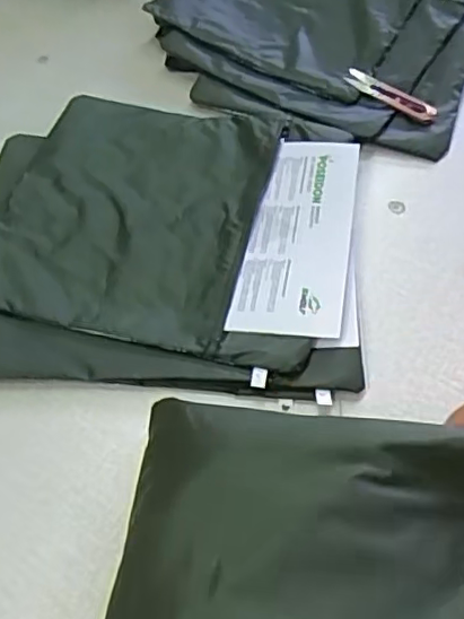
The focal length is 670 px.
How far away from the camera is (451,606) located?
1.160ft

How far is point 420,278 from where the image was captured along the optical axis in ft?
1.814

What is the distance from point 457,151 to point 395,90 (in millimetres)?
93

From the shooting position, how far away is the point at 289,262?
21.62 inches

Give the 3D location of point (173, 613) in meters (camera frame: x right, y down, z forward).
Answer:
(-0.031, 0.159, 0.365)

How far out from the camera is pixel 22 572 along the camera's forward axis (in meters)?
0.439

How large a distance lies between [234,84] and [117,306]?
0.942 feet

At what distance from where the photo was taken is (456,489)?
15.15 inches

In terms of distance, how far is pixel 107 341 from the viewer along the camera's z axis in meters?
0.524

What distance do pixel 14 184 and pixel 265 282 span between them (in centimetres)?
25.7

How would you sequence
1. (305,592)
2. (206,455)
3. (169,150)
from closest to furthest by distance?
(305,592), (206,455), (169,150)

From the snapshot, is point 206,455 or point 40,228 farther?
point 40,228

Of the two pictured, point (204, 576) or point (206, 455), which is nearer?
point (204, 576)

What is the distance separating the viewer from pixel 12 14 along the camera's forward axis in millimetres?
758

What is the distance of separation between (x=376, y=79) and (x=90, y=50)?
1.067 ft

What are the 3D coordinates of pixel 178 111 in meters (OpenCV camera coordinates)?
(-0.055, -0.205, 0.672)

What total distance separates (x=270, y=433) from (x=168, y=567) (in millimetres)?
97

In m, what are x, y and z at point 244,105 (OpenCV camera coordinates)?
(0.013, -0.208, 0.664)

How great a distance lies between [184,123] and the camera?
0.660m

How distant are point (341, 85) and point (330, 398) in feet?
1.166

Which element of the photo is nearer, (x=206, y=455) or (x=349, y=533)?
(x=349, y=533)

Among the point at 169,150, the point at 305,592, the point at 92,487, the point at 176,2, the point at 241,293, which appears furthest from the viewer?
the point at 176,2

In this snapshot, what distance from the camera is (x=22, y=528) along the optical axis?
45.4 centimetres
